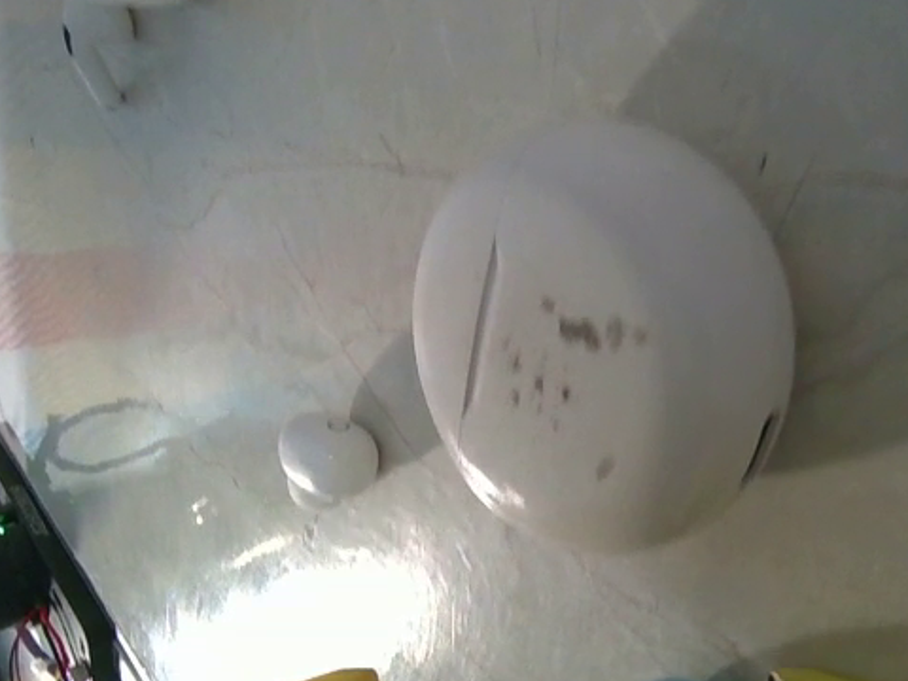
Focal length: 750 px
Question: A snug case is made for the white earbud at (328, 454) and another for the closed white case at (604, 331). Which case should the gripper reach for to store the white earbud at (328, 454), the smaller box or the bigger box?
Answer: the smaller box

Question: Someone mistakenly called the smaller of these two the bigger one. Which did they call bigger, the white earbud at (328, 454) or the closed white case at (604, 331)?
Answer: the white earbud

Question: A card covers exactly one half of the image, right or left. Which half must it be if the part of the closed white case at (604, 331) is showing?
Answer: left

